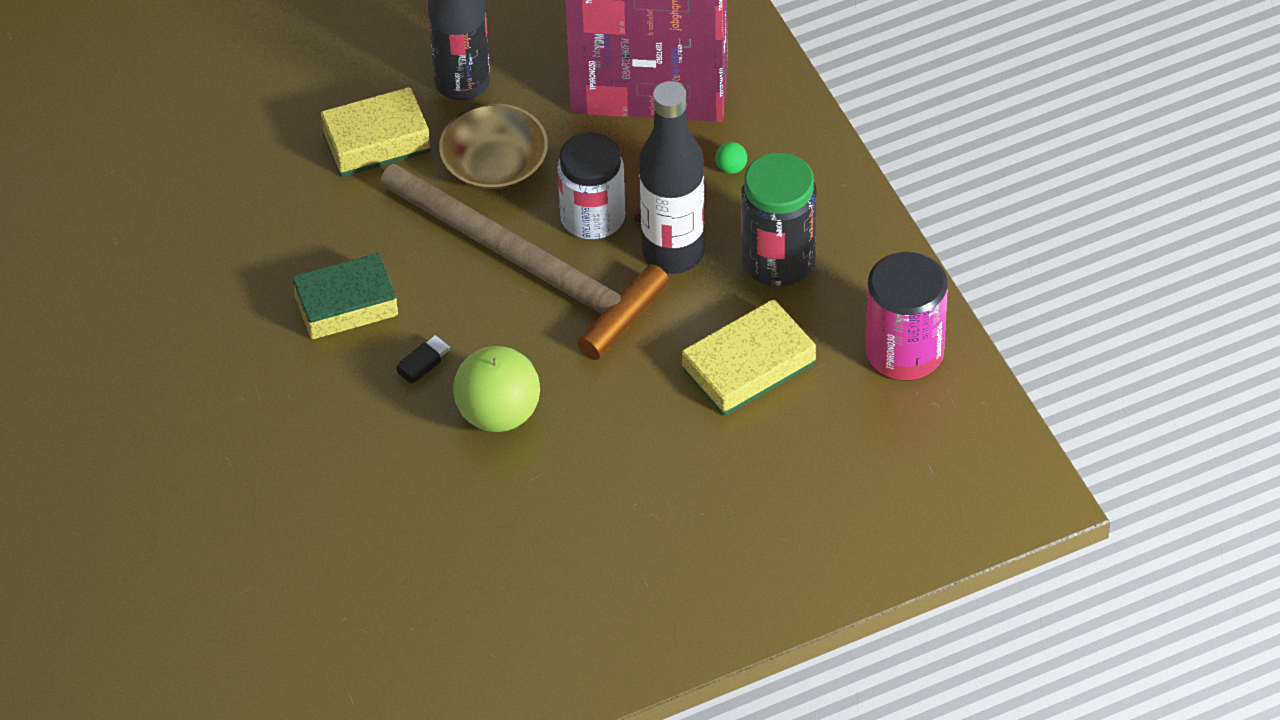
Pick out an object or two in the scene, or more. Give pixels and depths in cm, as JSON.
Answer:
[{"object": "ball", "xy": [731, 157], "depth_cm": 453.4}, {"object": "hammer", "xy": [538, 262], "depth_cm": 446.5}]

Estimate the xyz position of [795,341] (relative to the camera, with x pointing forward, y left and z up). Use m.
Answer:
(4.395, -0.146, 0.017)

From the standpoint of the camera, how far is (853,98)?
5624 millimetres

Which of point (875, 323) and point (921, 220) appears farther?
point (921, 220)

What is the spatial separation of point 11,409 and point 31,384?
0.033 metres

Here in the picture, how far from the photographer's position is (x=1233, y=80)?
221.62 inches

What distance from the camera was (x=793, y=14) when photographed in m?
5.706

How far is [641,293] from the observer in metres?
4.439

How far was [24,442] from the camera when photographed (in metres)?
4.378

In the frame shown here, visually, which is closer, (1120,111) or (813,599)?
(813,599)

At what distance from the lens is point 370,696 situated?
4201 millimetres

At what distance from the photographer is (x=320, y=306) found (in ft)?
14.525

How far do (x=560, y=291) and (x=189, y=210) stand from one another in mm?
376

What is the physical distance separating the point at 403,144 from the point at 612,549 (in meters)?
0.508

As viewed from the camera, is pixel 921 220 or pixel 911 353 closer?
pixel 911 353

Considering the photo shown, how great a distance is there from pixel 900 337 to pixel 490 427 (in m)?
0.389

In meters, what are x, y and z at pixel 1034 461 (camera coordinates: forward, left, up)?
(4.343, -0.366, -0.094)

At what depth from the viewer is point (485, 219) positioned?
14.754 feet
